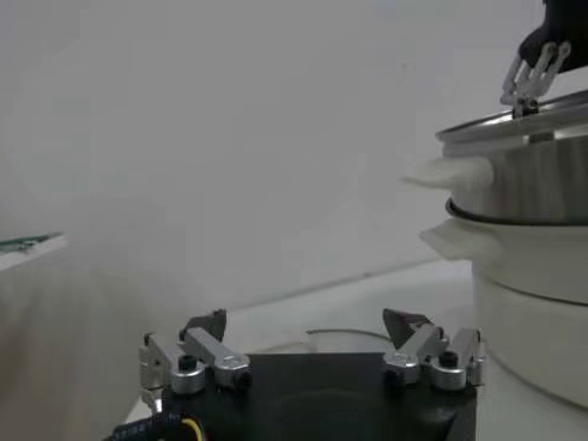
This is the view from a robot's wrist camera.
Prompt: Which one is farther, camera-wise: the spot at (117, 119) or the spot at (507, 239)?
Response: I think the spot at (117, 119).

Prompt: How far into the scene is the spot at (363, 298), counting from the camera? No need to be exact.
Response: Roughly 594 millimetres from the viewpoint.

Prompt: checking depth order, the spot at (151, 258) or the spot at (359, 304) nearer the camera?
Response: Should be the spot at (359, 304).

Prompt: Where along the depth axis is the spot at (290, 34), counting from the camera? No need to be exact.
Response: 625 millimetres.

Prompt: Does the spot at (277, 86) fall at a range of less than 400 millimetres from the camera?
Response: Nope.

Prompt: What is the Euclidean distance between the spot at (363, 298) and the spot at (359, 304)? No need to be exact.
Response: Close to 19 millimetres.

